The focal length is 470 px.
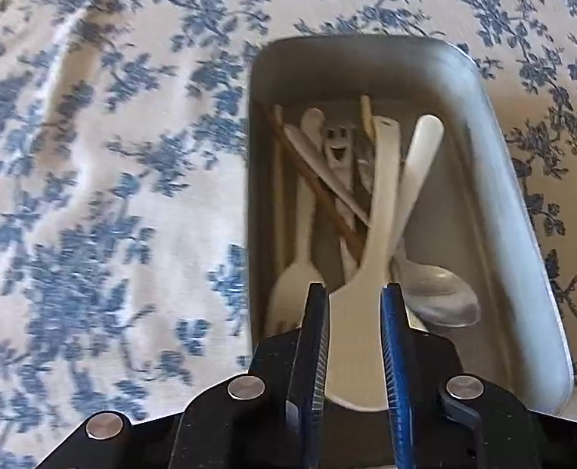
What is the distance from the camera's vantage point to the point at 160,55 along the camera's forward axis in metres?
0.308

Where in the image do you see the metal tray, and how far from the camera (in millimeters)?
[516, 191], 188 millimeters

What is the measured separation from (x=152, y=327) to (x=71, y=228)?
7.9cm

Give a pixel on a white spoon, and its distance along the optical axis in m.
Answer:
[369,274], 0.208 m

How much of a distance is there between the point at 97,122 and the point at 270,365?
0.244m

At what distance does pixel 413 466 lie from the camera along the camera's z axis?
0.068 metres

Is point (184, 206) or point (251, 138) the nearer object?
point (251, 138)

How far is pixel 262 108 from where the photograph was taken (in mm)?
250

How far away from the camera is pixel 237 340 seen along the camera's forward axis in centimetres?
21.8

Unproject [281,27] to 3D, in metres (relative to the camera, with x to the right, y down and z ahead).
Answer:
(-0.008, -0.150, 0.318)

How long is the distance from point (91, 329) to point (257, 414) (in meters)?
0.173

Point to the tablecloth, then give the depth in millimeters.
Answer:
[70,153], 271 millimeters

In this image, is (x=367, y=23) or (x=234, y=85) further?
(x=367, y=23)

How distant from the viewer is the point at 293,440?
0.075 metres

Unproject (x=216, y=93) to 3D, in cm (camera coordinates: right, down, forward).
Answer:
(-4.8, -9.0, 28.9)

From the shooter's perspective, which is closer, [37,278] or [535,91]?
[37,278]

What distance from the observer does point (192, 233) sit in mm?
245

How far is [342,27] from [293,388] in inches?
11.68

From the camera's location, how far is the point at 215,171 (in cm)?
26.2

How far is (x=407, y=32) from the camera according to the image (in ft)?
1.034
